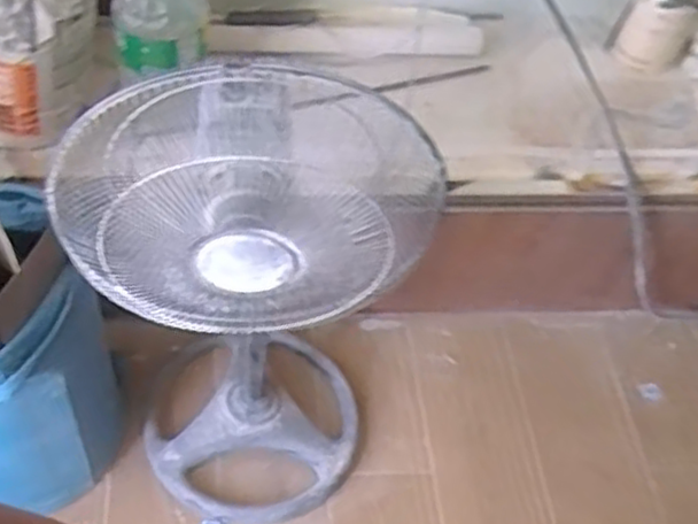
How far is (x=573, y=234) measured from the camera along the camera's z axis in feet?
5.543

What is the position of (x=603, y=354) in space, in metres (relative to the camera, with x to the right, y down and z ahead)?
(0.485, 0.182, 1.645)

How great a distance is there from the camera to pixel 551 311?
5.532 ft

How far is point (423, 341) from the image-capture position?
1625 mm

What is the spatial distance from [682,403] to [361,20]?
36.97 inches

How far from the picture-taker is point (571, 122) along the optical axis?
4.669 feet

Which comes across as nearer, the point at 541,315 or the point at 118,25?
the point at 118,25

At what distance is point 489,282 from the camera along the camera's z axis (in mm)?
1619

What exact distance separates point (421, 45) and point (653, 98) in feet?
1.388

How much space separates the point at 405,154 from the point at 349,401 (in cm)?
80.8

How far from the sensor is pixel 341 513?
55.01 inches

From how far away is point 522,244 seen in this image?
150.4 cm

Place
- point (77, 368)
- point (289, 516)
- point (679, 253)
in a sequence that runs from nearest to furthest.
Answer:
point (77, 368)
point (289, 516)
point (679, 253)

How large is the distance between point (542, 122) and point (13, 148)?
894mm

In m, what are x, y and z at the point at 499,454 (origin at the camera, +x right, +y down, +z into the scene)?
(0.272, 0.356, 1.524)

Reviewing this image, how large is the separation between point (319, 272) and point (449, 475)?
0.767 metres

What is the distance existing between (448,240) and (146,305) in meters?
0.688

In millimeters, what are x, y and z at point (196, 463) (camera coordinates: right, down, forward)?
(-273, 360, 1394)

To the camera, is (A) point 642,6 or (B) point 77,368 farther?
(A) point 642,6

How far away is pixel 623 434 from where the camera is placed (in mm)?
1557

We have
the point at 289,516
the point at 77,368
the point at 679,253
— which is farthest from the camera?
the point at 679,253

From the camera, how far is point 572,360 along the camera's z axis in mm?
1624

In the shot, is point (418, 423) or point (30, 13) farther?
point (418, 423)
